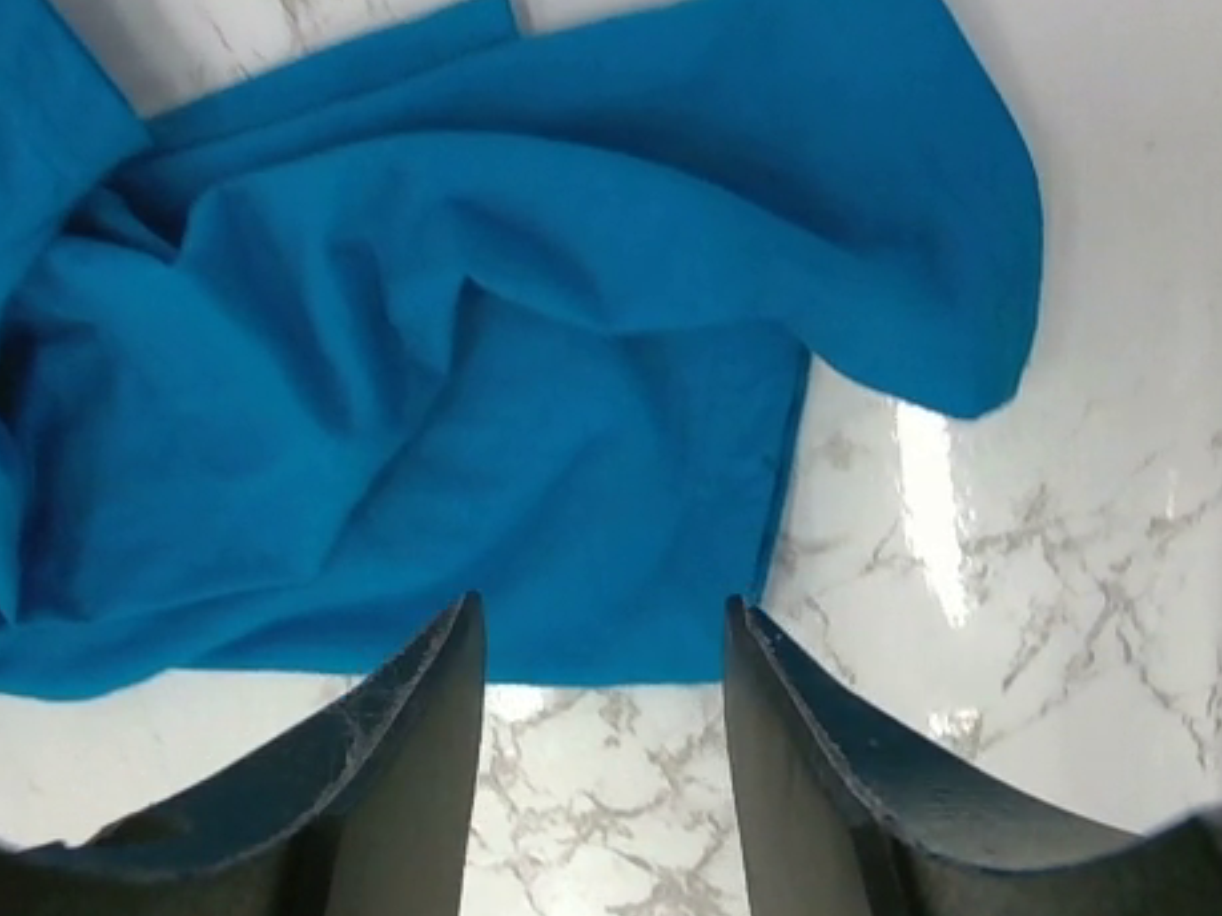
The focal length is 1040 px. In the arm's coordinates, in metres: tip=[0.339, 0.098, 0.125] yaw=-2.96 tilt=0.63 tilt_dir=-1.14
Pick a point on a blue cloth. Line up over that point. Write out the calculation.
Blue cloth: pixel (443, 310)
Spot straight below the gripper: (683, 455)
Gap right in the picture ≈ -0.052 m
Gap up in the picture ≈ 0.036 m
Picture right, in the arm's axes = (cos(yaw), sin(yaw)) = (cos(-2.96), sin(-2.96)) = (-0.984, -0.181)
Picture up, in the arm's axes = (-sin(yaw), cos(yaw)) = (0.181, -0.984)
Move = gap right · picture right + gap up · picture up = -0.052 · (-0.984, -0.181) + 0.036 · (0.181, -0.984) = (0.058, -0.026) m
Target = tip + move = (0.339, 0.098) + (0.058, -0.026) = (0.397, 0.072) m
Distance to move = √(0.058² + (-0.026)²) = 0.064 m
Already lined up (within 0.02 m)? 0.064 ≥ 0.02, so no
